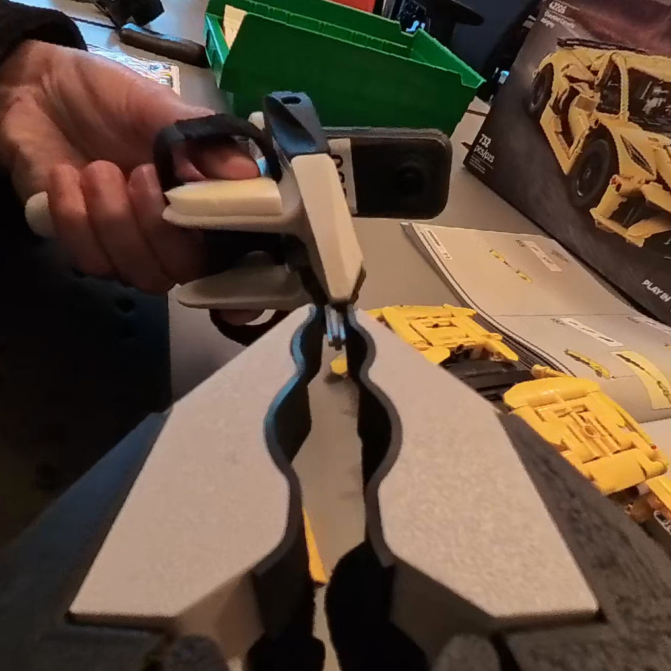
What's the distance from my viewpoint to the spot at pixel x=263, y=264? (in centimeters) 21.2 centimetres
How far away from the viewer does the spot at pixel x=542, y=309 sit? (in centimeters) 44.9 centimetres
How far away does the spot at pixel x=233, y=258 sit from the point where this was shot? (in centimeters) 22.2 centimetres
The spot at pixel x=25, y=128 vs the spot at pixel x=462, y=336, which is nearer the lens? the spot at pixel x=25, y=128
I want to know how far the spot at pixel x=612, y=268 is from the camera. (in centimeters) 54.3 centimetres
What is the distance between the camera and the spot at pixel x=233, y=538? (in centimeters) 7.1 centimetres
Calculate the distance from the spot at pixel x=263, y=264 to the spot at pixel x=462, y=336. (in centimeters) 15.0 centimetres
